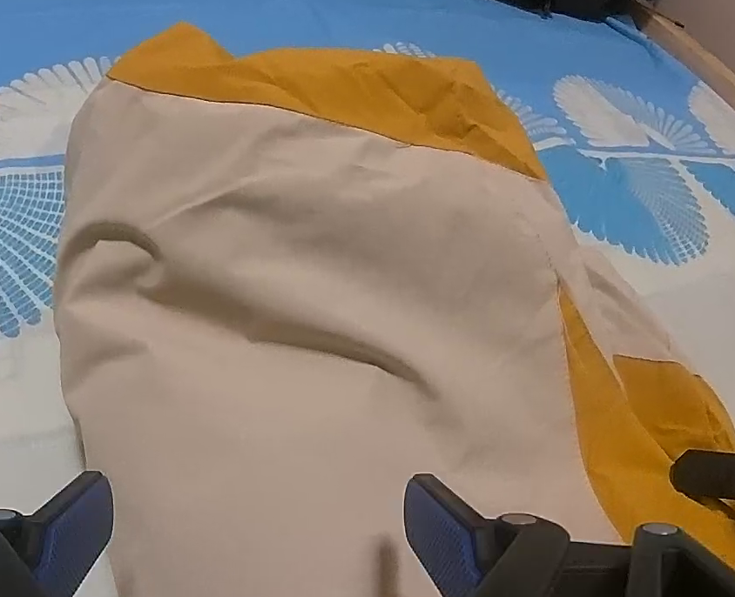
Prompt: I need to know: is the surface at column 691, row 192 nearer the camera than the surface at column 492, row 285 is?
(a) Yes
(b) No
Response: (b)

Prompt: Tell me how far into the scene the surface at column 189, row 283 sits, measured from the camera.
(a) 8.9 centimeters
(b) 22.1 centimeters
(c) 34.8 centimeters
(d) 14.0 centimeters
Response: (b)

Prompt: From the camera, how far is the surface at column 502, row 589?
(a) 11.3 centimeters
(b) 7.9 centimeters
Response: (b)

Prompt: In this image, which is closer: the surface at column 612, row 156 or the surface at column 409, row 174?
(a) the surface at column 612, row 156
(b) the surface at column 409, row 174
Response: (b)

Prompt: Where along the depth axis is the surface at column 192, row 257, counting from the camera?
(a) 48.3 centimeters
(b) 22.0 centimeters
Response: (b)

